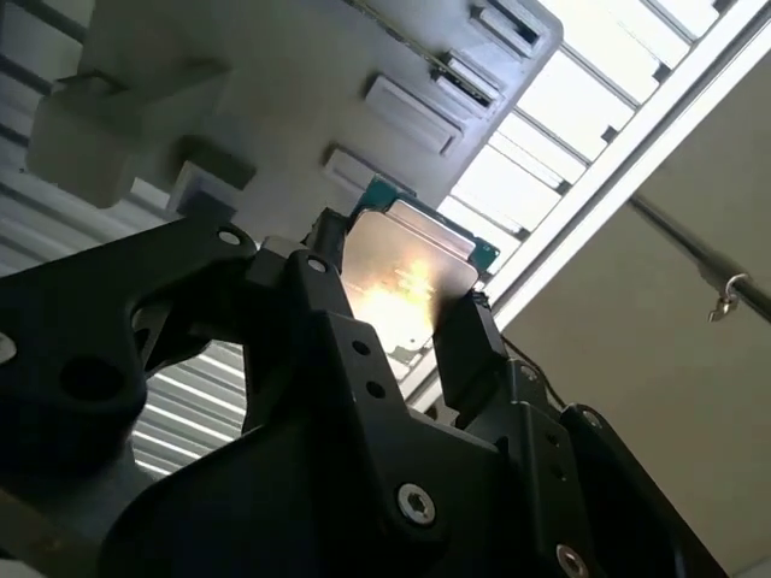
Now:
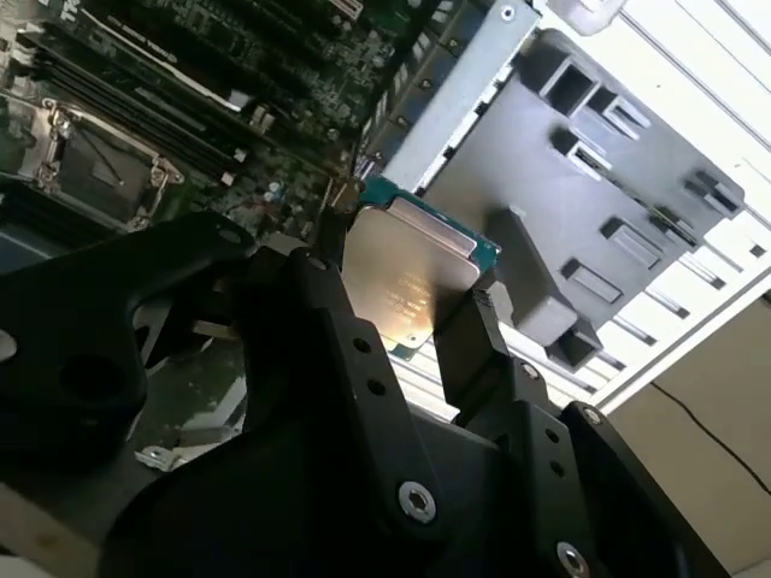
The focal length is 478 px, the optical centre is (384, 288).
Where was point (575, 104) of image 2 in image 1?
out of view
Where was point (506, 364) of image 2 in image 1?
on the gripper
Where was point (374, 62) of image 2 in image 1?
out of view
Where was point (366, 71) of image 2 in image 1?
out of view
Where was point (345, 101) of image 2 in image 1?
out of view
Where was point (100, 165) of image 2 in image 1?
out of view
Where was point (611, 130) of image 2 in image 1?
out of view
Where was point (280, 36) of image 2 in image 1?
out of view
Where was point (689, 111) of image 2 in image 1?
out of view
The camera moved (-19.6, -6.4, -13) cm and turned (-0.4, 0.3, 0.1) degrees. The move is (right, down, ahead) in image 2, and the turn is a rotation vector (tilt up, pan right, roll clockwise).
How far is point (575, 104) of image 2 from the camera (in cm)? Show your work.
Match in image 1: out of view, so can't triangulate
Depth ≈ 31.1 cm
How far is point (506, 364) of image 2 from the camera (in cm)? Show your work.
Match in image 1: it moves with the camera, so can't triangulate
Depth ≈ 12.2 cm
